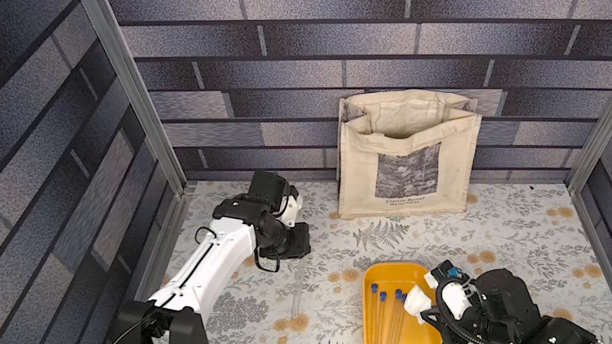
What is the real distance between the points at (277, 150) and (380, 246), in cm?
40.9
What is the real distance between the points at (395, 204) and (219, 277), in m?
0.657
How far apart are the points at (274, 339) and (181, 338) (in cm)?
48.8
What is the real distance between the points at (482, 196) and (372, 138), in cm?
44.8
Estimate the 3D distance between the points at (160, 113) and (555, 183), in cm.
114.5
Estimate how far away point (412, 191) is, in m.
1.080
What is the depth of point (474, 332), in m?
0.658
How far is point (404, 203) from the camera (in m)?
1.121
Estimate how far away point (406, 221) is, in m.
1.150
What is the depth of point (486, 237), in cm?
110.8
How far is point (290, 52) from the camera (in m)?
0.966
